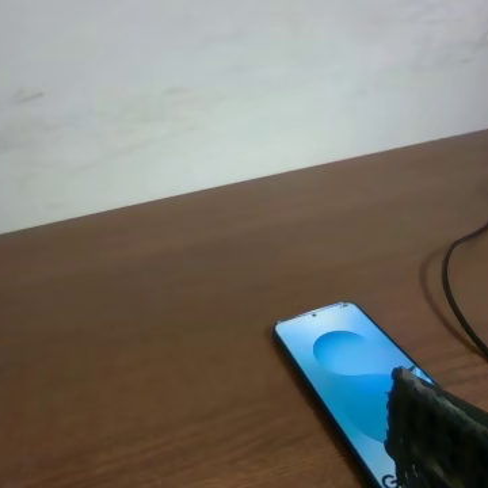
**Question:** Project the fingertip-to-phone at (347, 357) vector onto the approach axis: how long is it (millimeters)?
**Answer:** 181 millimetres along the approach axis.

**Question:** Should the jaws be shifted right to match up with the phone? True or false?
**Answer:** True.

